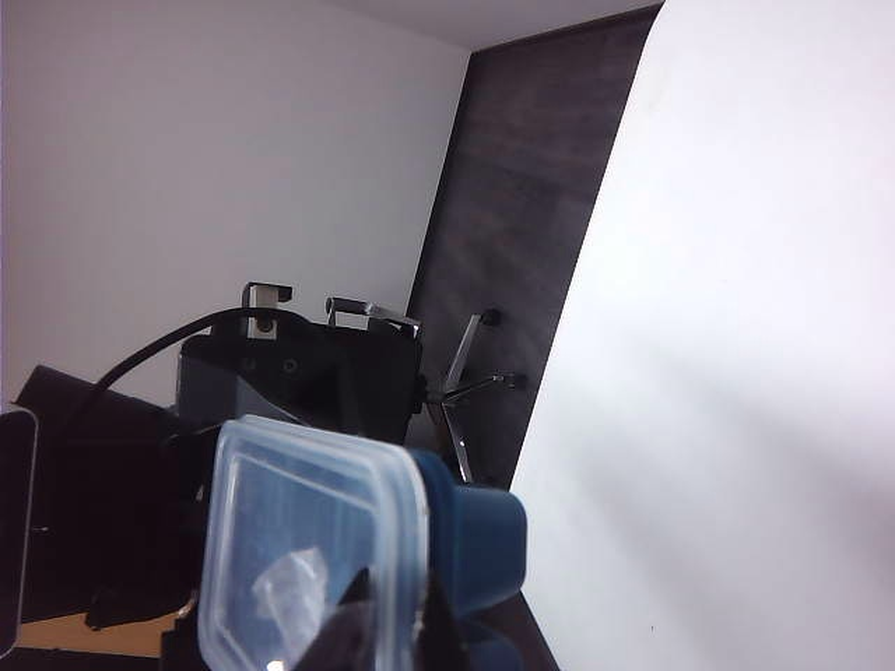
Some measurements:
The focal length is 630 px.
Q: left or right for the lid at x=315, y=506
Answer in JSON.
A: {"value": "left"}
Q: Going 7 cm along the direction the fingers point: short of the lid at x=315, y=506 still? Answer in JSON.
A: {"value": false}
